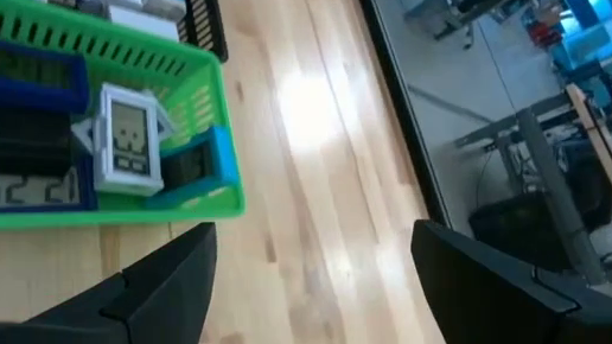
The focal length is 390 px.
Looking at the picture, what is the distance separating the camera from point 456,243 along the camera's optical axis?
0.089 m

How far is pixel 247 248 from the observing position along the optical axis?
11.39 inches

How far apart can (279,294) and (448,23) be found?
3.838 m

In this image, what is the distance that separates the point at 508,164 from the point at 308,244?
3.084 m

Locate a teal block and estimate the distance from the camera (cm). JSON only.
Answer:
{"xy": [222, 154], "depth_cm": 22.2}

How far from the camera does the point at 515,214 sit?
8.607 ft

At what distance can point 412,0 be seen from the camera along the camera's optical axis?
345.3 cm

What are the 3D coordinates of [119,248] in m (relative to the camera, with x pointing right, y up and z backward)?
(-0.111, -0.045, -0.223)

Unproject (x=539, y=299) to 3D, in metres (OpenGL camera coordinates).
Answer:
(0.038, -0.021, -0.065)

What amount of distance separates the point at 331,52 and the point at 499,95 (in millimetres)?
4457

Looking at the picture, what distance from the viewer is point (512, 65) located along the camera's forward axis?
4022mm

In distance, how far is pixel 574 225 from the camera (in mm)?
2415

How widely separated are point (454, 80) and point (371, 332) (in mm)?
3638

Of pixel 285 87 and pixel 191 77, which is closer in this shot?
pixel 191 77

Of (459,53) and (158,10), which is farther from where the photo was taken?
(459,53)

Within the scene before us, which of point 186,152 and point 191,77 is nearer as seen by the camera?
point 186,152

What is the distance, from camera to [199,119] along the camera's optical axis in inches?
9.97

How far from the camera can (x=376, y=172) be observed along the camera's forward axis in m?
0.457
